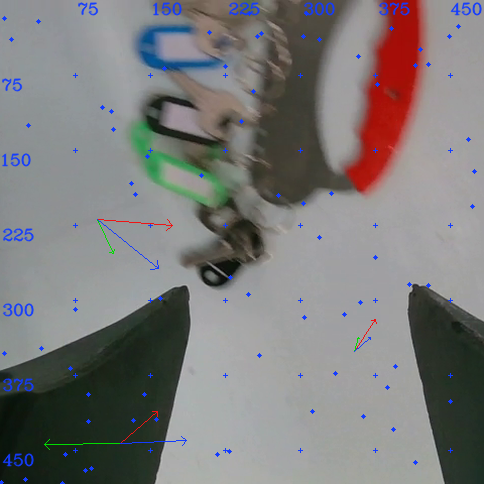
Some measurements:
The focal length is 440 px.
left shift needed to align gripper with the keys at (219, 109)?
yep
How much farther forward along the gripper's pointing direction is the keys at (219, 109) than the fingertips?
14 centimeters
